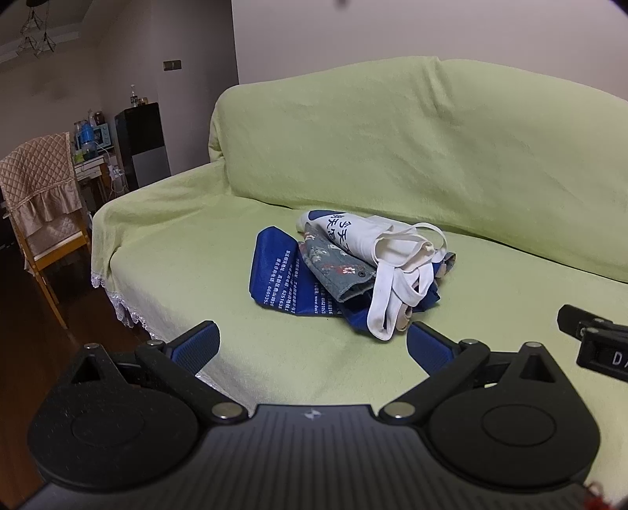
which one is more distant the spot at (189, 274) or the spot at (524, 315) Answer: spot at (189, 274)
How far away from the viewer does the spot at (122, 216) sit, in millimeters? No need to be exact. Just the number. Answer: 943
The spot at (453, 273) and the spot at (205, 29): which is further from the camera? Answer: spot at (205, 29)
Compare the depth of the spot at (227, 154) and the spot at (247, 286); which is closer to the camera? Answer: spot at (247, 286)
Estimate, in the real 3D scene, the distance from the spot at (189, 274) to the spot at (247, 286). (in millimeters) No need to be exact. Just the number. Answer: 197
